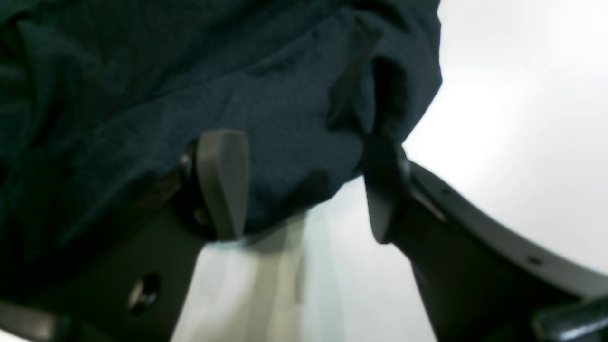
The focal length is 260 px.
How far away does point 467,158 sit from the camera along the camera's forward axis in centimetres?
15.6

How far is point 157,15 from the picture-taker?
6.62 inches

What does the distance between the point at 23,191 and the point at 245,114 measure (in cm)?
11.6

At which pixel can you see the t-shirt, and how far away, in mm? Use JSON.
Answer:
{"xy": [284, 118], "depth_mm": 140}

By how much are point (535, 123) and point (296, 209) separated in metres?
0.160

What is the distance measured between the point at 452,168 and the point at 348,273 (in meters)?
0.086

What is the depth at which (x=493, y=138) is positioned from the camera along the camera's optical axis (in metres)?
0.159

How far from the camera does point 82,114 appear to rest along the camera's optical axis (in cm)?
14.1

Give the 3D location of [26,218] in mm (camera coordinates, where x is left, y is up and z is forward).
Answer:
(137, -23, 126)

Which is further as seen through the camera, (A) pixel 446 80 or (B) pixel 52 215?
(A) pixel 446 80

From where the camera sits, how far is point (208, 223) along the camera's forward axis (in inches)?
3.44

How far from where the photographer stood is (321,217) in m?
0.145

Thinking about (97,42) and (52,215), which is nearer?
(52,215)

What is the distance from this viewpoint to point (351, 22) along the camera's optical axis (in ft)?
0.528

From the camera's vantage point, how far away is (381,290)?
0.141 metres

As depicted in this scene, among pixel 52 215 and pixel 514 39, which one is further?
pixel 514 39

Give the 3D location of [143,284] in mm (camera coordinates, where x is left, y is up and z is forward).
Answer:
(39, -27, 63)

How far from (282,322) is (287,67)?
5.50 inches
